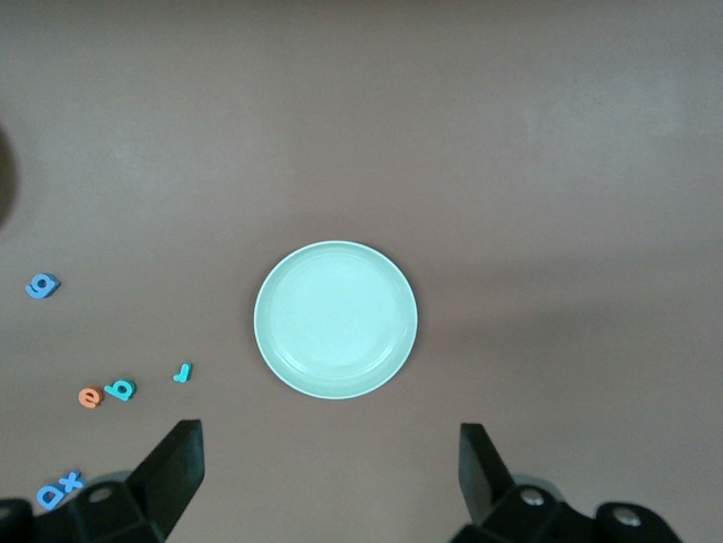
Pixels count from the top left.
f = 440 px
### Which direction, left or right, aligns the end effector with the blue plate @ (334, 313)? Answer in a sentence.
Horizontally, the blue plate is offset from the gripper to the left.

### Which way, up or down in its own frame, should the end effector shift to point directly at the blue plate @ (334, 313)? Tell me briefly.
Go down.

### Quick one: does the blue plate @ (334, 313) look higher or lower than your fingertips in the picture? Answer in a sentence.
In the picture, the blue plate @ (334, 313) appears higher than the fingertips.

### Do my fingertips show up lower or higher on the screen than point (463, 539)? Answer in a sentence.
The fingertips are higher in the shot.

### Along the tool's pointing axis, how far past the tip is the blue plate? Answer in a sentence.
The approach-axis offset between the TCP and the blue plate is 0.385 metres.

